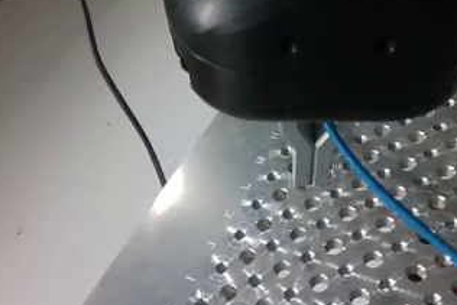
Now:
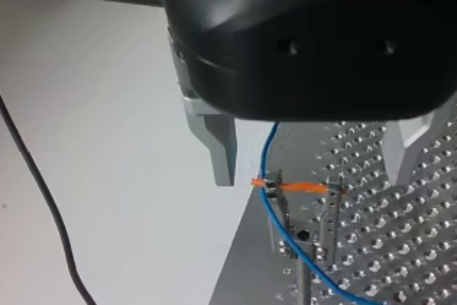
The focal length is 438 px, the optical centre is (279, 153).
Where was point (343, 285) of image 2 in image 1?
hidden
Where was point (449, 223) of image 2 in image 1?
out of view
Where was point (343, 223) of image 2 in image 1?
hidden
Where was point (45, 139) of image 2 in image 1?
[148, 69]
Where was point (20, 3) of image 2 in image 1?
out of view
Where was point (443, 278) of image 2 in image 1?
out of view
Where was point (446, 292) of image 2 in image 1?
out of view
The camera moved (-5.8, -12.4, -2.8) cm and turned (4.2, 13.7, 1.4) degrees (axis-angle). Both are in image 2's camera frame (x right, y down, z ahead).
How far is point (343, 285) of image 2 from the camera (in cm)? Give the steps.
Same point in image 1: hidden, so can't triangulate
Depth ≈ 33.0 cm
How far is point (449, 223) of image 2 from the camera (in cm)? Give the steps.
Same point in image 1: out of view, so can't triangulate
Depth ≈ 35.6 cm
